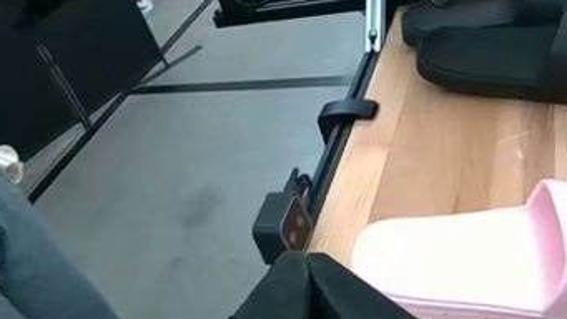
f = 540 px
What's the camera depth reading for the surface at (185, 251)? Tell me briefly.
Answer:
Approximately 1.61 metres.
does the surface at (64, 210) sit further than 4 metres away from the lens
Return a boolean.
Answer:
false
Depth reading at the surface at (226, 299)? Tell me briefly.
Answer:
Somewhere near 1.43 metres.
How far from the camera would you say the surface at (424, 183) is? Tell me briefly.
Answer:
Maybe 0.47 metres.
